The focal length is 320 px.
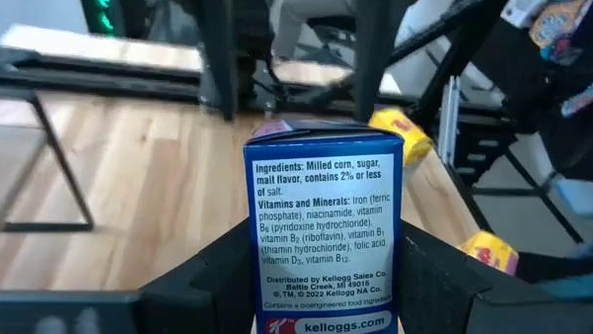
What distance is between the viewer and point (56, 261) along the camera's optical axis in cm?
32.5

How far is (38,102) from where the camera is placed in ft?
0.777

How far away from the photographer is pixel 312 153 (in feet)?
0.264

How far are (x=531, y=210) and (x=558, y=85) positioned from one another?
1609mm

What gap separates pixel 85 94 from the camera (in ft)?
1.651

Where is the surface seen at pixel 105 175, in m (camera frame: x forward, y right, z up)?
(0.409, -0.246, -0.011)

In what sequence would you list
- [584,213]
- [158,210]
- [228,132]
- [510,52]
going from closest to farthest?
[158,210]
[228,132]
[584,213]
[510,52]

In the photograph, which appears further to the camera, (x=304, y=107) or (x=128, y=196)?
(x=304, y=107)

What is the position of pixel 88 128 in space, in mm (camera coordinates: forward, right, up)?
(457, -299, 55)

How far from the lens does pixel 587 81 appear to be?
1.939 ft

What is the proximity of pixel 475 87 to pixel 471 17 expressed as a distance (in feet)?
8.742

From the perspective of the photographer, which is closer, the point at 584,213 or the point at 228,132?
the point at 228,132

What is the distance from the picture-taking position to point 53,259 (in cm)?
32.6

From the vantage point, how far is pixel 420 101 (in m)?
0.619

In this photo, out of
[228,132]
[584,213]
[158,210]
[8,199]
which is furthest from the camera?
[584,213]

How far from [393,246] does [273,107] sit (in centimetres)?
48.2

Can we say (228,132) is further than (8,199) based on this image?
Yes

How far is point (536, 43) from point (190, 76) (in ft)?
9.069

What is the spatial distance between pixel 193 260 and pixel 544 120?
828 mm

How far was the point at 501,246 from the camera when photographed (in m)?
0.292

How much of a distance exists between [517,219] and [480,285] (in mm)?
2147

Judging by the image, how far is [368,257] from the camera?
0.085 m

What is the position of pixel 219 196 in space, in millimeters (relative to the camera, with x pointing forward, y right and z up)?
(424, -102, -39)
